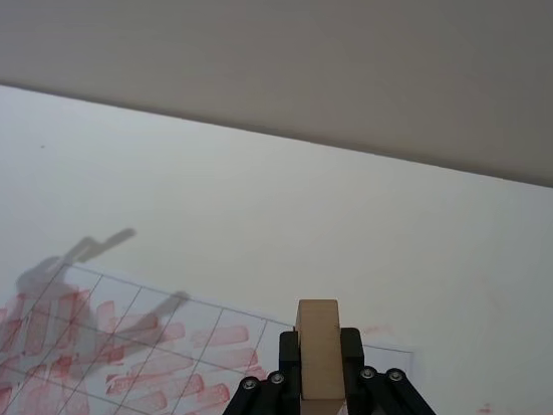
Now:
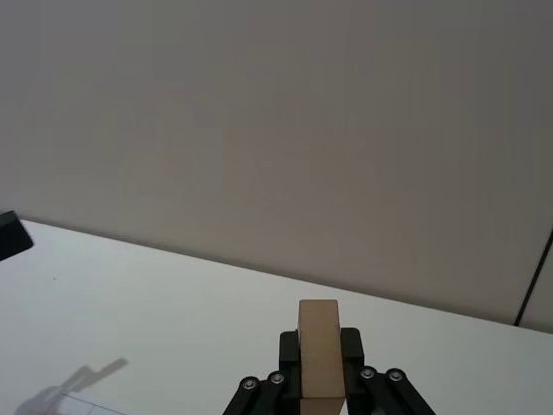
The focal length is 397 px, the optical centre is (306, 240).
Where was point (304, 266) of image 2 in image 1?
[331, 129]
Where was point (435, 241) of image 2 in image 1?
[497, 89]
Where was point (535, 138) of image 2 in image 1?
out of view
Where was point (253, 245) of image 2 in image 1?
[271, 104]
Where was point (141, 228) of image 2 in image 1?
[136, 89]
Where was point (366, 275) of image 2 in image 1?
[405, 138]
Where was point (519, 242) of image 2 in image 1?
out of view
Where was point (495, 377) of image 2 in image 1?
out of view
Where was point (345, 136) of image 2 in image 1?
out of view
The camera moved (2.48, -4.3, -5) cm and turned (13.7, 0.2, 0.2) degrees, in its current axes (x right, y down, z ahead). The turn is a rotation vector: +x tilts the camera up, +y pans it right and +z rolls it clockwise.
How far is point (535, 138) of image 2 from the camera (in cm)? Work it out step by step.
In image 1: out of view, so can't triangulate
Estimated depth ~ 29.1 cm
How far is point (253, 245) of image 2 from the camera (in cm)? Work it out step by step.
In image 1: (271, 104)
Lens distortion: small
Without the rotation = (271, 104) rotated by (-13.7, -0.2, -0.2) degrees = (271, 204)
Disparity in y = 204 - 245 = -41 px
Pixels from centre = 204 - 240 = -36 px
Depth = (focal length * move down - pixels from centre * move ahead) / disparity = (397 * (-4.3) - (-36) * (-5)) / (-41) = (-1707.1 - 180) / (-41) = -1887.1 / (-41) = 46.0 cm
